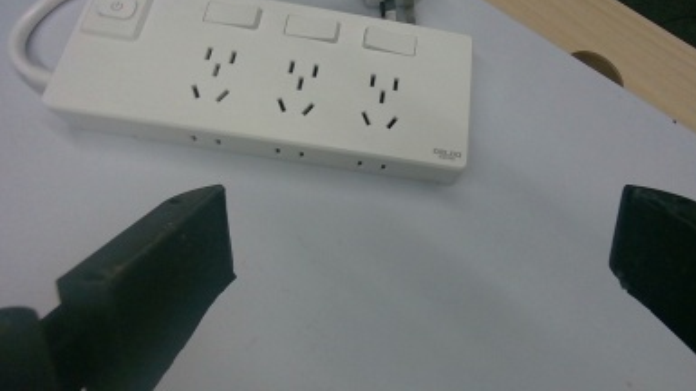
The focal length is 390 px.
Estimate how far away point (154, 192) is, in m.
0.205
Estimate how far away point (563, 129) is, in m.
0.244
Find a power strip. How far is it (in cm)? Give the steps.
Location: (257, 78)
Endpoints: (26, 12), (470, 78)
Apparent span = √((470 − 26)² + (78 − 12)²) = 449 px
Real span ≈ 25.7 cm
Distance = focal length × real span / apparent span = 390 × 25.7 / 449 = 22.3 cm
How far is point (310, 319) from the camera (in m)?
0.192
